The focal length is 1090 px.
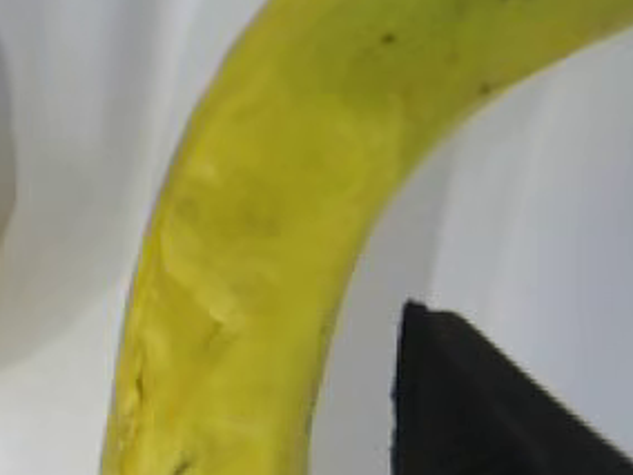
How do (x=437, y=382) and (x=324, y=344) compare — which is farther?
(x=324, y=344)

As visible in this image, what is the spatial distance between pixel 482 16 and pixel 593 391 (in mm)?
67

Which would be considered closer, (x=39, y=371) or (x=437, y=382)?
(x=437, y=382)

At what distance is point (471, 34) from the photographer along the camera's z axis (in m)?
0.148

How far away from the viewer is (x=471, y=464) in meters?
0.100

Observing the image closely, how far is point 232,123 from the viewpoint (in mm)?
151

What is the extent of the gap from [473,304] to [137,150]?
0.061m

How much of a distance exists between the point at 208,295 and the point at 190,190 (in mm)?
15

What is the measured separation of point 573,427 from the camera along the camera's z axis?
0.097m

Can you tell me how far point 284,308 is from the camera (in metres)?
0.153

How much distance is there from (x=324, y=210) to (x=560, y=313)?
50 mm

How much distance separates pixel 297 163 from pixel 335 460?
63 millimetres

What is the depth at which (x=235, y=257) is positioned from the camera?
0.152m

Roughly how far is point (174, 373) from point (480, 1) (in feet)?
0.217

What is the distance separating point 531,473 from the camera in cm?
8.9

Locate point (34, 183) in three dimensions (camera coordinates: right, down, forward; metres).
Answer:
(-0.050, -0.009, 0.188)

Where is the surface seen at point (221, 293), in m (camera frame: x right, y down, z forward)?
(-0.013, 0.008, 0.152)

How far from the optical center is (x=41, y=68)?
0.606ft

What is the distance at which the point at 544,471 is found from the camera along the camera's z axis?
0.294ft

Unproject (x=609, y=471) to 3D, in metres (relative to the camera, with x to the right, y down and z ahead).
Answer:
(0.022, 0.018, 0.091)

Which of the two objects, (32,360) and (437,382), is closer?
(437,382)
